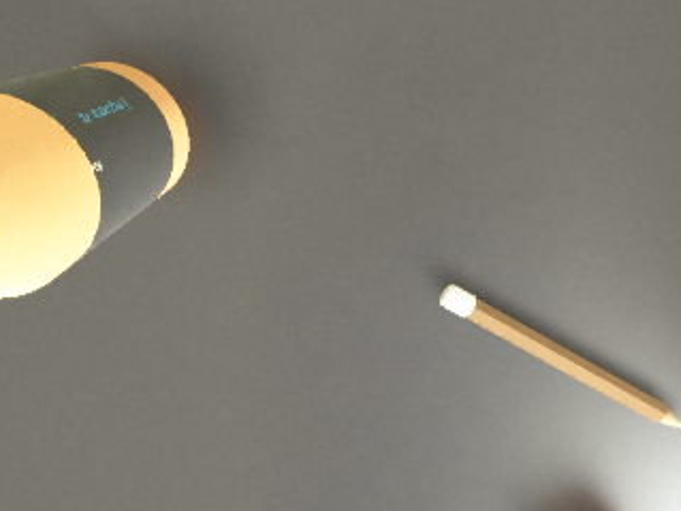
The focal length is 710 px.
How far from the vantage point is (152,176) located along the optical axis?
21.8cm

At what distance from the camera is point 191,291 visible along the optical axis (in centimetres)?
26.8

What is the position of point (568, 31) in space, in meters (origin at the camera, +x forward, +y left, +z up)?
(0.221, -0.073, 0.071)

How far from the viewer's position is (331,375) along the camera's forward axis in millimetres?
274

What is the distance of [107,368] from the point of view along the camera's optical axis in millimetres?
283

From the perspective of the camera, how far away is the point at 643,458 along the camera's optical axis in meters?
0.272

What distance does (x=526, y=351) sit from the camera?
0.261 meters

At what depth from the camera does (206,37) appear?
9.31 inches

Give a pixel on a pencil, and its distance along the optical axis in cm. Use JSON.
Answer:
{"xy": [556, 355], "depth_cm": 25.2}

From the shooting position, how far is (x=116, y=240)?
264mm

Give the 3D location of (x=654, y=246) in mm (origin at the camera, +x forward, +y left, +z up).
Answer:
(242, -113, 3)
